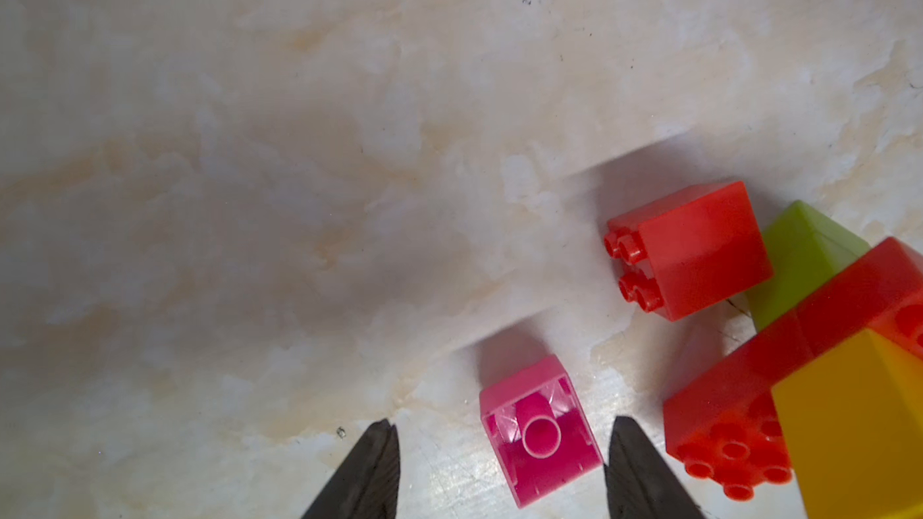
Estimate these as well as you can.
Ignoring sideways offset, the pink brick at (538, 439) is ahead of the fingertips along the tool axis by 3.7 cm.
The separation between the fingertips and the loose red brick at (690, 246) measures 8.8 cm.
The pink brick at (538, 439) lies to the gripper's right.
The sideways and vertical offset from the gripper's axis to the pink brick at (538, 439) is 1.5 cm right and 4.8 cm down.
